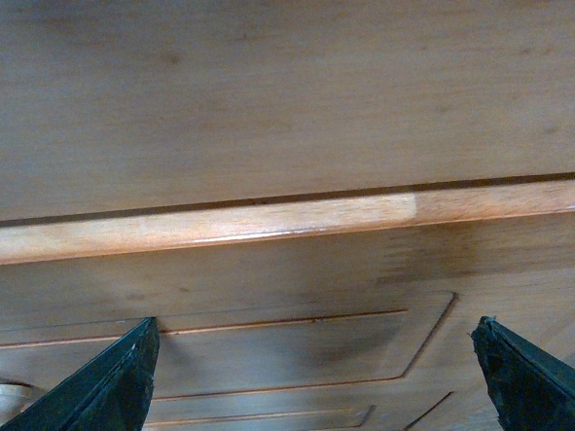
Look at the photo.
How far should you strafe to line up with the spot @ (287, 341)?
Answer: Left: 0.5 cm
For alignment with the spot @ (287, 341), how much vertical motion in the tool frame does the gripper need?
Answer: Down: 1.3 cm
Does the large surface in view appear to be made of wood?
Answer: Yes, it appears wooden.
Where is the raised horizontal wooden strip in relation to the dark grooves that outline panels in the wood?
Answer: The raised wooden strip is above the dark grooves.
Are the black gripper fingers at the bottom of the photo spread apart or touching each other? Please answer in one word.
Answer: Apart
